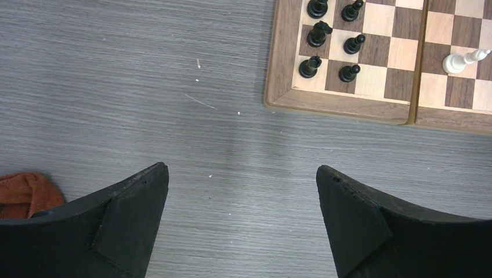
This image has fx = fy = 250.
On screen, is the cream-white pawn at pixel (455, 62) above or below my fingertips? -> above
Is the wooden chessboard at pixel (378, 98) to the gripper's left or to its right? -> right
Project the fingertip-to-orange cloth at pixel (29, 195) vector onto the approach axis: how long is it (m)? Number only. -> 0.031
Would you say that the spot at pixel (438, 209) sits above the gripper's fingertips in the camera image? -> no
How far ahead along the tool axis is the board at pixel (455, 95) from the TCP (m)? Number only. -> 0.112
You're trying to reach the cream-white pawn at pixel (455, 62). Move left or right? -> right
